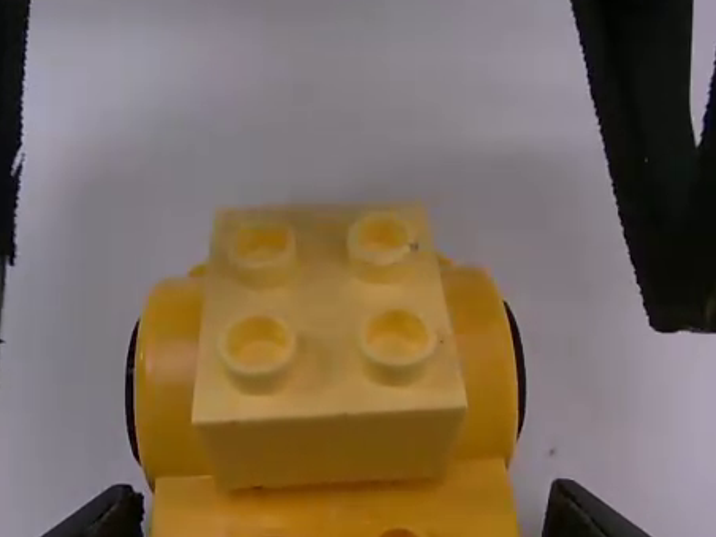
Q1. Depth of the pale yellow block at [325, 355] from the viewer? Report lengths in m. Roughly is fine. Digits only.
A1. 0.08

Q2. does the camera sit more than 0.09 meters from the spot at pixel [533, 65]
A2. yes

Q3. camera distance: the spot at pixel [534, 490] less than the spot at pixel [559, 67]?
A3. yes

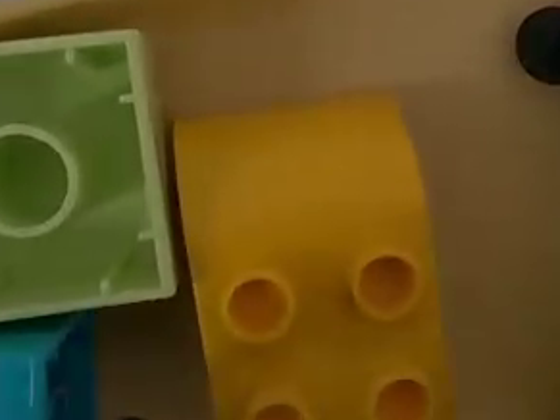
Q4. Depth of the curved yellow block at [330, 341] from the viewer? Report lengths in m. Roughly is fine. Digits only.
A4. 0.10

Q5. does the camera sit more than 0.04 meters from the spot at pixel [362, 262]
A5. yes

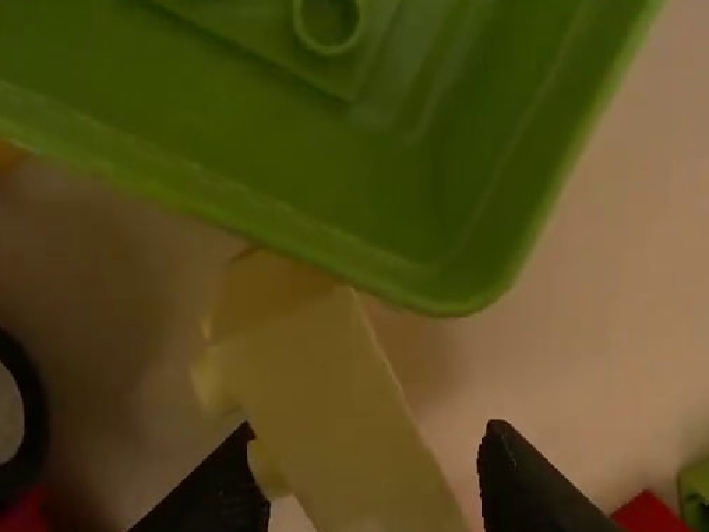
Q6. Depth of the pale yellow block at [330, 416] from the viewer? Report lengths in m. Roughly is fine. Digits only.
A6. 0.07

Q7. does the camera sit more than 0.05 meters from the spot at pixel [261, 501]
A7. yes

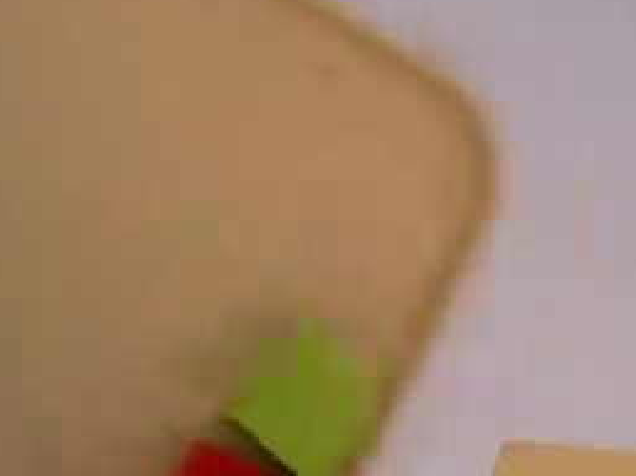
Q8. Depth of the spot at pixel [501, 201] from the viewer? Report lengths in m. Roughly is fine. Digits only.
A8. 0.28

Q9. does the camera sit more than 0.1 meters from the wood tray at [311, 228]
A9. yes

